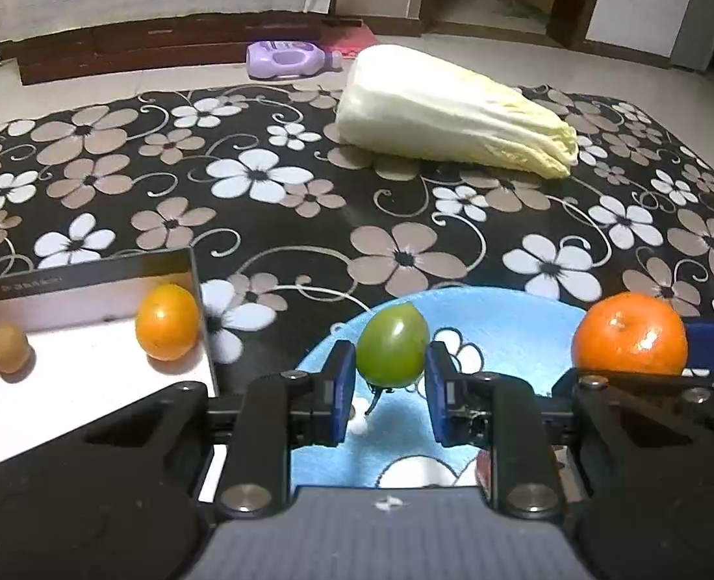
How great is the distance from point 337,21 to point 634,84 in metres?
1.57

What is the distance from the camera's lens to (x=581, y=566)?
48 mm

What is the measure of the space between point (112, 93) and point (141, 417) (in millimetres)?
1647

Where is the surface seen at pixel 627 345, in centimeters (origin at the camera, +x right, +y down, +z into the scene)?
(8.0, 1.8, 12.9)

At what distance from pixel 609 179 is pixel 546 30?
2698mm

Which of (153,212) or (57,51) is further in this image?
(57,51)

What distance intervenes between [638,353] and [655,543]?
9.4 cm

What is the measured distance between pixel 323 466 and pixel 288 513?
0.14 metres

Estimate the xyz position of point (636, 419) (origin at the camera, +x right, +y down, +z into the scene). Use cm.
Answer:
(5.5, 2.7, 8.3)

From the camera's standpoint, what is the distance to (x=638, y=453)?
66 mm

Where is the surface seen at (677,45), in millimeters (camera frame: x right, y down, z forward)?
(2106, -1571, 2375)

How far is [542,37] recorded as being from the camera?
7.691 ft

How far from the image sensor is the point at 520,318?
0.24 m

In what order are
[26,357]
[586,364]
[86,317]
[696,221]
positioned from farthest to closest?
1. [696,221]
2. [86,317]
3. [26,357]
4. [586,364]

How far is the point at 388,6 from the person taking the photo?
190.3 cm

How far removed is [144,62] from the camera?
57.98 inches

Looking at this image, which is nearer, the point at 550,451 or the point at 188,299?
the point at 550,451

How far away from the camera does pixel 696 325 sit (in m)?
0.14

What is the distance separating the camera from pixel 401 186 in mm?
361

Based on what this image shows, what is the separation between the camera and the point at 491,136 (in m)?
0.35

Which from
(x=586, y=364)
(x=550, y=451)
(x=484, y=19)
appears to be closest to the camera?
(x=550, y=451)

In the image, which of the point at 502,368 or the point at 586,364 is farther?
the point at 502,368

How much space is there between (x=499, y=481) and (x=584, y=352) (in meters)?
0.09
